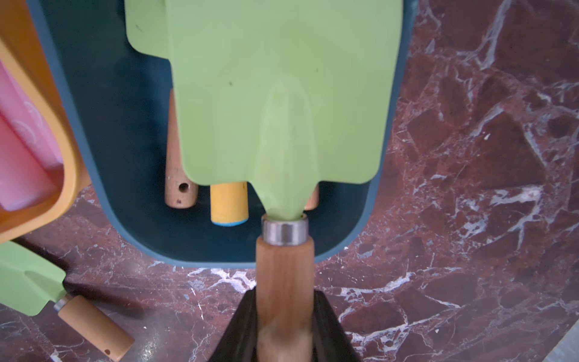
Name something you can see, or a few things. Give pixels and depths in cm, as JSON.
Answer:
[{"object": "dark teal storage box", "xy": [125, 141], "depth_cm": 13.0}, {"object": "light green shovel", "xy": [282, 94], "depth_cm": 6.9}]

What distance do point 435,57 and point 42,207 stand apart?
29.4 centimetres

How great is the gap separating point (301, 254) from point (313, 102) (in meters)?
0.049

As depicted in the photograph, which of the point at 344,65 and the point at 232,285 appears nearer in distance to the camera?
the point at 344,65

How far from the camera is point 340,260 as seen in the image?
23.0 centimetres

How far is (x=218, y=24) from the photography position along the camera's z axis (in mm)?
61

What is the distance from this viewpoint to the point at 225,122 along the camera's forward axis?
6.8 centimetres

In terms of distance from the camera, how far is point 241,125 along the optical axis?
0.070 m

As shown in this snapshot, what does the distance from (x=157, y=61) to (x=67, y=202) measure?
0.336 ft

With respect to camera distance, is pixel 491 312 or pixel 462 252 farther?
pixel 491 312

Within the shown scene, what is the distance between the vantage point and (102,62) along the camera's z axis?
0.114m

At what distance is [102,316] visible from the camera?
0.227m

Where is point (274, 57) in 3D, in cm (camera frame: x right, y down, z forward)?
(-0.3, -3.8, 6.7)

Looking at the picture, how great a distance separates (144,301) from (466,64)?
38.7 cm

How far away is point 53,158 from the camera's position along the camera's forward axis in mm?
136

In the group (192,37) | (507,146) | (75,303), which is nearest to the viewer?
(192,37)

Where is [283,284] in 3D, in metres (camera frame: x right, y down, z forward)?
(0.000, 0.033, 0.070)

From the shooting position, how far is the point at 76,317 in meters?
0.216
